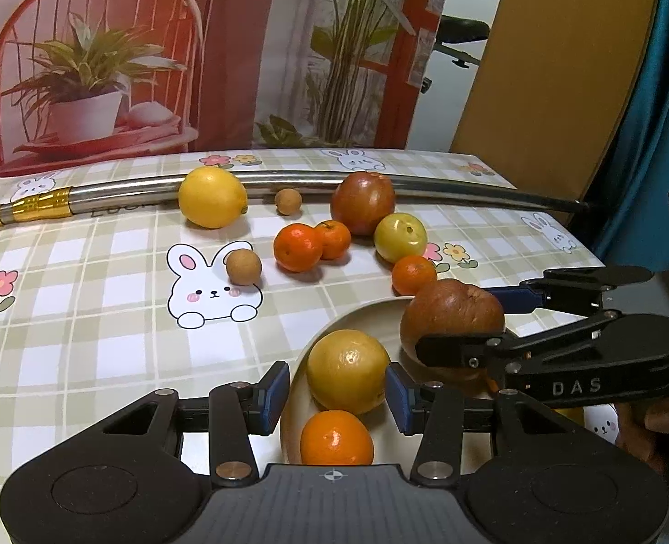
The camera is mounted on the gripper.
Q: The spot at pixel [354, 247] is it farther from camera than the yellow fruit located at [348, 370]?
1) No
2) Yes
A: 2) Yes
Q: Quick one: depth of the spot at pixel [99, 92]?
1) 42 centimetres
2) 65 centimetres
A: 1) 42 centimetres
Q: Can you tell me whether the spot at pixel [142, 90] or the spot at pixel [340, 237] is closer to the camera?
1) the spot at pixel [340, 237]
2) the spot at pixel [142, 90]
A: 1) the spot at pixel [340, 237]
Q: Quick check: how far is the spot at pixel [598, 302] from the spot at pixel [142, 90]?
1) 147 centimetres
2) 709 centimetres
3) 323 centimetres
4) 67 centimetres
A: 4) 67 centimetres
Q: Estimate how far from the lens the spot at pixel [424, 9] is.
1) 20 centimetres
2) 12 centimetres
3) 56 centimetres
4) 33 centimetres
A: 3) 56 centimetres
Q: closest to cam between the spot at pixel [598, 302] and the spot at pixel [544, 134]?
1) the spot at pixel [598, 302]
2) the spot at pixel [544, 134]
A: 1) the spot at pixel [598, 302]
